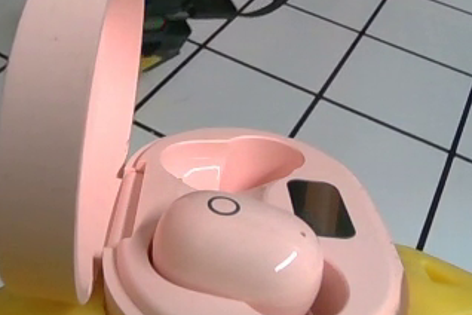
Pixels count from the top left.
**What's the physical length of the earbud located at (232, 245)?**
2.1 cm

**Could you tell me how far apart the pale pink charging case located at (74, 140) and the earbud located at (232, 245) really are?**
2.5 cm

**What does the earbud located at (232, 245) measure across?**
1.3 cm

**What's the camera's distance to the lid located at (67, 107)?**
5.3 cm

**Depth reading at the earbud located at (232, 245)?**
6.8 cm

